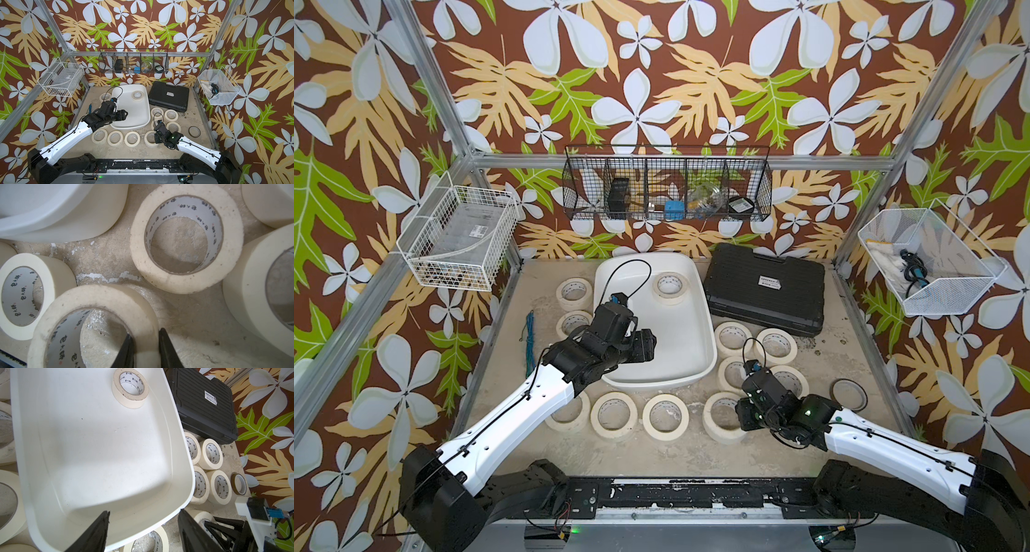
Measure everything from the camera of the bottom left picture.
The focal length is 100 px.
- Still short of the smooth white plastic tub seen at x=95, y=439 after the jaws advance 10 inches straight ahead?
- no
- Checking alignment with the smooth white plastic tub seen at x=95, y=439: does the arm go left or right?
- I'm going with left.
